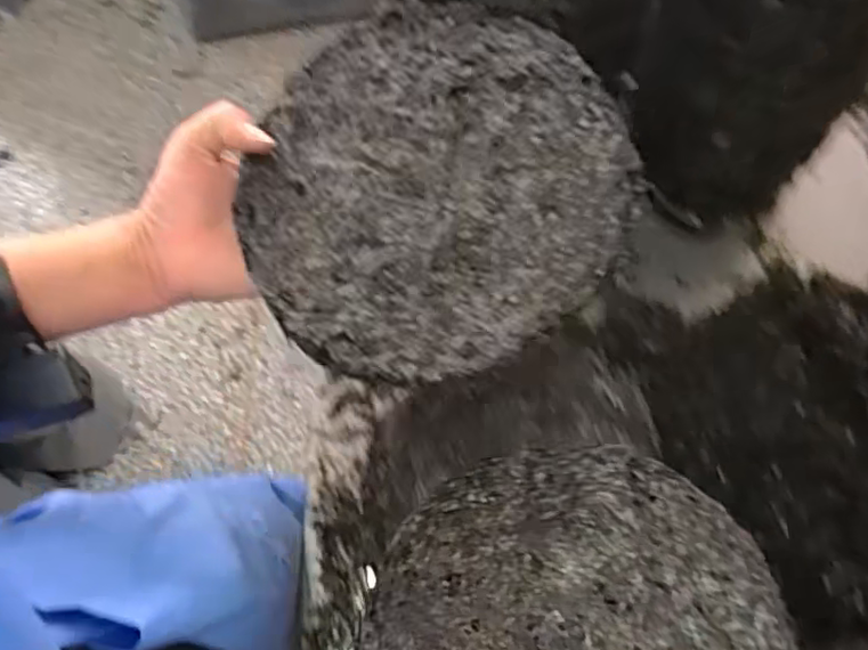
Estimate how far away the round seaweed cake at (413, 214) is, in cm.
35.0
